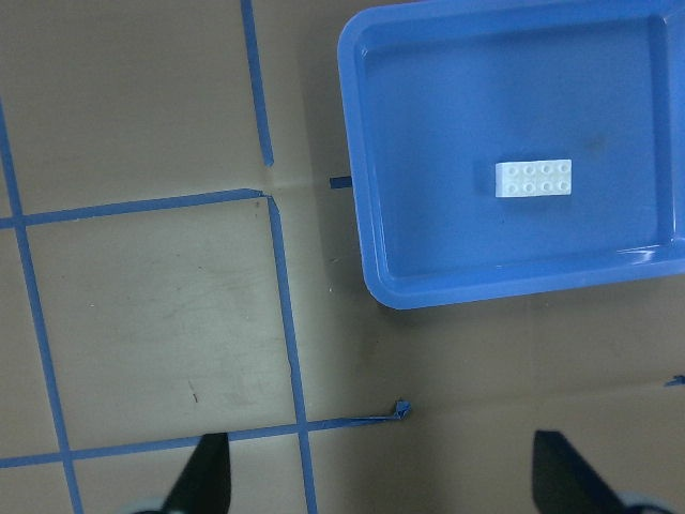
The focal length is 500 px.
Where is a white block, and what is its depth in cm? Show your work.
Position in the image: (533, 177)
Edges: (496, 180), (571, 177)
Apparent span = sqrt((571 - 496)**2 + (180 - 177)**2) = 75 px
Physical span ~ 6.8 cm
Depth = focal length * physical span / apparent span = 500 * 6.8 / 75 = 45.3 cm
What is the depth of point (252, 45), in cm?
45.4
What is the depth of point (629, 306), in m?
0.49
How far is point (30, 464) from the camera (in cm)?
50.2
